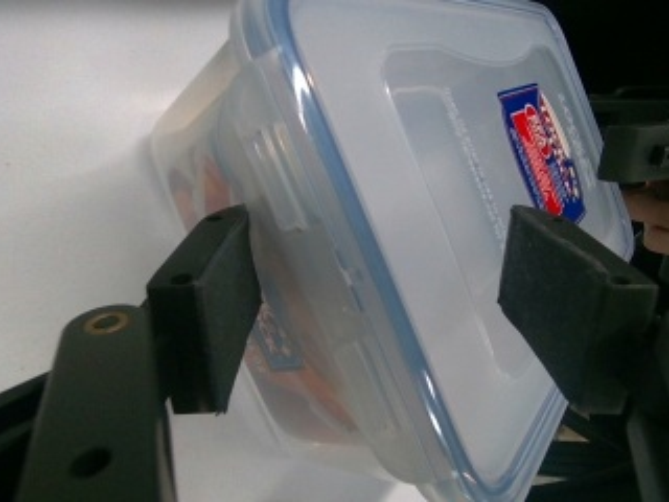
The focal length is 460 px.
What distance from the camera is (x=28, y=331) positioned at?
0.337 feet

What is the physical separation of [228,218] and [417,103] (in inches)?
1.83

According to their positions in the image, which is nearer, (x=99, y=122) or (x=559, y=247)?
(x=559, y=247)

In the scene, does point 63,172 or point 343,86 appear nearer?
point 343,86

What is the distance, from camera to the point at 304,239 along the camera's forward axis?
78 mm

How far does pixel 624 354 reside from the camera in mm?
68

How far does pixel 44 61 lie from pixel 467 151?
0.11 metres

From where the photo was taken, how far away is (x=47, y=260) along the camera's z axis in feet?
0.36

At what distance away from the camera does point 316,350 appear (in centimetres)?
8.9

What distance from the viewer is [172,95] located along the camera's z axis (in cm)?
14.2

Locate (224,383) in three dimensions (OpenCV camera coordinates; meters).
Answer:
(-0.017, 0.021, 0.073)

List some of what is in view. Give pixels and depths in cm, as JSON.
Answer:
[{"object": "container", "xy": [408, 210], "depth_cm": 8.5}]

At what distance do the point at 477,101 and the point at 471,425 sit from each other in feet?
0.26

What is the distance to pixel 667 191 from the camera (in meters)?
0.23

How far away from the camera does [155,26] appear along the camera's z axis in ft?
0.47

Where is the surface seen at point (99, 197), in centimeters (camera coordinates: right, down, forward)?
(-6.1, -1.4, 12.0)

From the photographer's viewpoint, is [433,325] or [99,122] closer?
[433,325]

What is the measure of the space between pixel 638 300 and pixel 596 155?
153 millimetres
